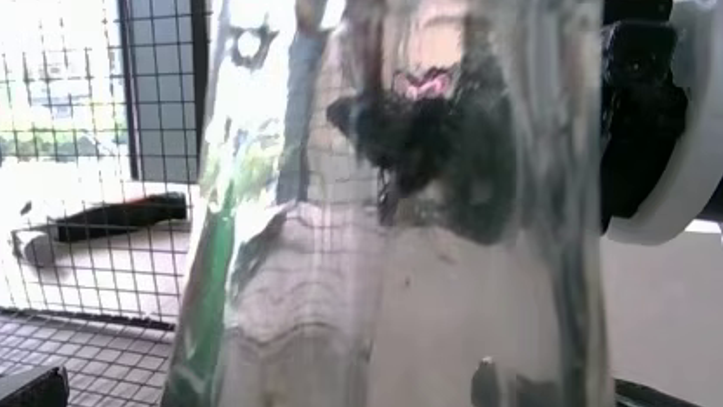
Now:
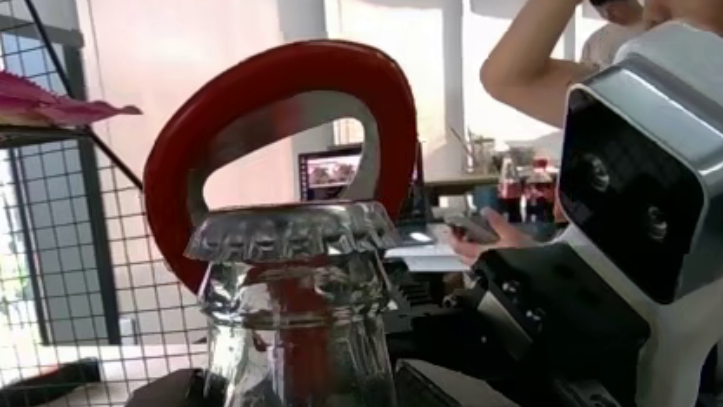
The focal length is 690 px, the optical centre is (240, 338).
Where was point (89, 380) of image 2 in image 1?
[175, 215]
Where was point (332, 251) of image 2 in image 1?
out of view
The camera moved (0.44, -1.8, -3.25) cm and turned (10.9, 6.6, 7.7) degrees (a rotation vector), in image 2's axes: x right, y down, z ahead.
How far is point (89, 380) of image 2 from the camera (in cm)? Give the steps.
Match in image 1: (175, 215)
Lens distortion: small
With the camera's turn undone = (175, 215) rotated by (-10.9, -6.6, -7.7) degrees = (88, 361)
Parallax in y = 361 - 380 = -19 px
Pixels from centre = 361 - 338 = 23 px
Depth = (focal length * move down - pixels from centre * move ahead) / parallax = (690 * (-1.8) - 23 * (-3.25)) / (-19) = (-1242 - (-74.75)) / (-19) = -1167.25 / (-19) = 61.4 cm
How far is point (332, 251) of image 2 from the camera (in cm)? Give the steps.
Match in image 1: out of view, so can't triangulate
Depth ≈ 9.4 cm
